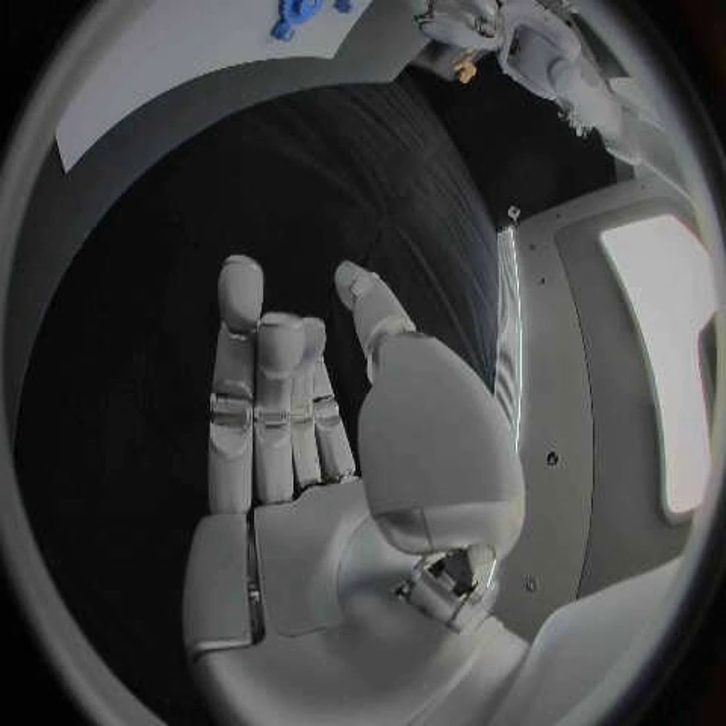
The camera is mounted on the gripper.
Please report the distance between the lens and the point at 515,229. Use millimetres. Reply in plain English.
The depth at the point at 515,229 is 2022mm.

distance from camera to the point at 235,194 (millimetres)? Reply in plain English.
The estimated depth of the point at 235,194 from the camera is 471mm.

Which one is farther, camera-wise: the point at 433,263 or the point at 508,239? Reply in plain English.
Between the point at 508,239 and the point at 433,263, the one that lies farther from the camera is the point at 508,239.

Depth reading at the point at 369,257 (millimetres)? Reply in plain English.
The distance from the camera to the point at 369,257 comes out to 744mm.

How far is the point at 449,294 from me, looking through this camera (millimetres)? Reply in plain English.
Relative to the camera, the point at 449,294 sits at a depth of 1065mm.

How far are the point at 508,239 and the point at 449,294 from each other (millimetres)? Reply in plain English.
The distance of the point at 508,239 from the point at 449,294 is about 2027mm.

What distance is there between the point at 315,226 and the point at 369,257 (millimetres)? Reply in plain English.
The point at 315,226 and the point at 369,257 are 229mm apart.

